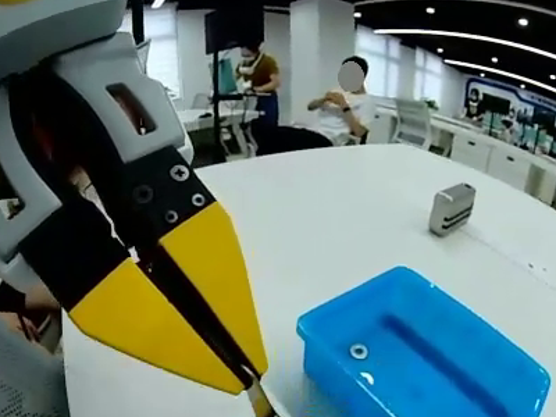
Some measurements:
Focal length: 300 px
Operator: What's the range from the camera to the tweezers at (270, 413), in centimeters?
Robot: ~7.7 cm
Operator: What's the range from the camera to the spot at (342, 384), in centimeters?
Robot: ~15.5 cm
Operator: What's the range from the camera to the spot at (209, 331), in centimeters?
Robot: ~7.2 cm
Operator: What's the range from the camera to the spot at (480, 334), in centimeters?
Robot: ~17.1 cm
